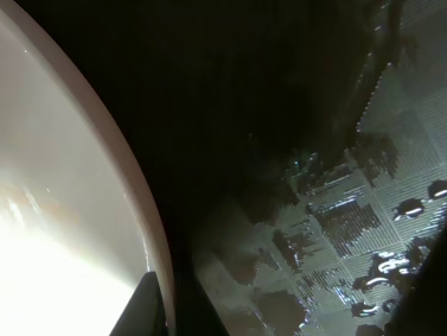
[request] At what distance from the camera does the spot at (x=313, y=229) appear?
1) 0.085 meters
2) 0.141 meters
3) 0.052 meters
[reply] 1
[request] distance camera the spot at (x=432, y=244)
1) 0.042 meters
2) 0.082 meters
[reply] 2
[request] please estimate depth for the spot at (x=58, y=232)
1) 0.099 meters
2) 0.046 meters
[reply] 1
